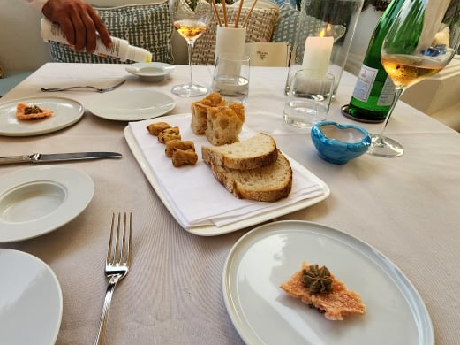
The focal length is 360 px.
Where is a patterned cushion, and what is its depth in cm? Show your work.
Location: (129, 29)
Edges: (49, 52), (170, 22)
Size in the image = sqrt((170 - 49)^2 + (52 - 22)^2) = 125 px
Physical size ≈ 50.8 cm
Distance = focal length * physical size / size in the image = 360 * 50.8 / 125 = 146.3 cm
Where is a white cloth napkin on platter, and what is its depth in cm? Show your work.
Location: (202, 183)
Edges: (139, 148), (326, 194)
Size in the image = sqrt((326 - 139)^2 + (194 - 148)^2) = 193 px
Physical size ≈ 24.1 cm
Distance = focal length * physical size / size in the image = 360 * 24.1 / 193 = 45.0 cm
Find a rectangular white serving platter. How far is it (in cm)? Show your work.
Location: (235, 225)
Edges: (139, 166), (320, 202)
Size in the image = sqrt((320 - 139)^2 + (202 - 166)^2) = 185 px
Physical size ≈ 21.9 cm
Distance = focal length * physical size / size in the image = 360 * 21.9 / 185 = 42.6 cm
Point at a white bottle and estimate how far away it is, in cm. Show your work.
Location: (100, 49)
Edges: (41, 29), (151, 58)
Size in the image = sqrt((151 - 41)^2 + (58 - 29)^2) = 114 px
Physical size ≈ 23.6 cm
Distance = focal length * physical size / size in the image = 360 * 23.6 / 114 = 74.5 cm
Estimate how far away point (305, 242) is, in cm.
37.2
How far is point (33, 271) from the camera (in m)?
0.316
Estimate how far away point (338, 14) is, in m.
0.725
